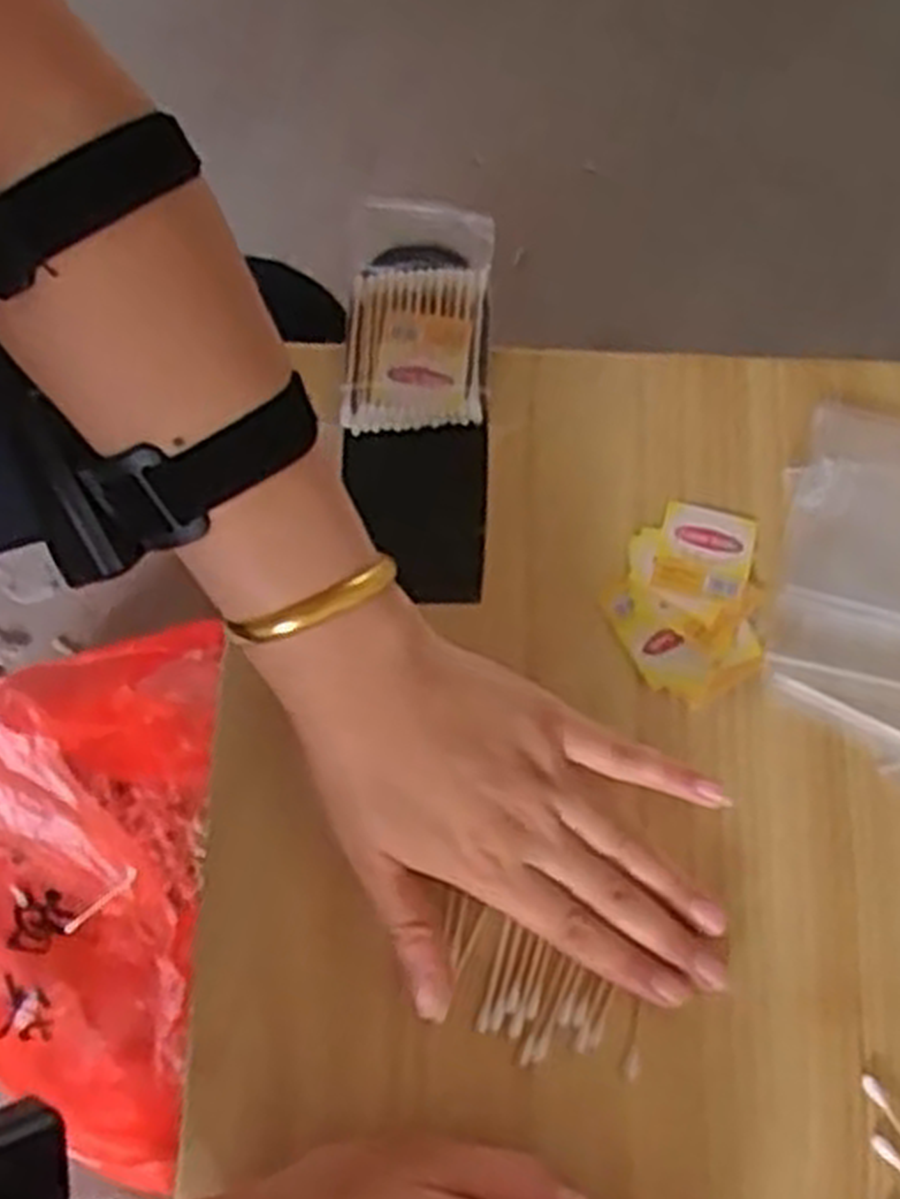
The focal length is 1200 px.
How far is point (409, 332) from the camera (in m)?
0.534
